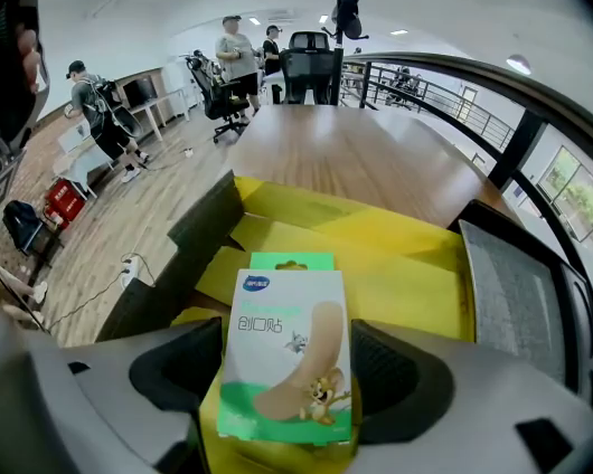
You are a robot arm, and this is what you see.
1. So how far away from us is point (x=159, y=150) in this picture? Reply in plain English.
It's about 195.2 cm away.
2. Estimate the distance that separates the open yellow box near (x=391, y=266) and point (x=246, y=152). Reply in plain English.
roughly 27.3 cm
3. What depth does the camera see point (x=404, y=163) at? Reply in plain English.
Somewhere near 26.4 cm.
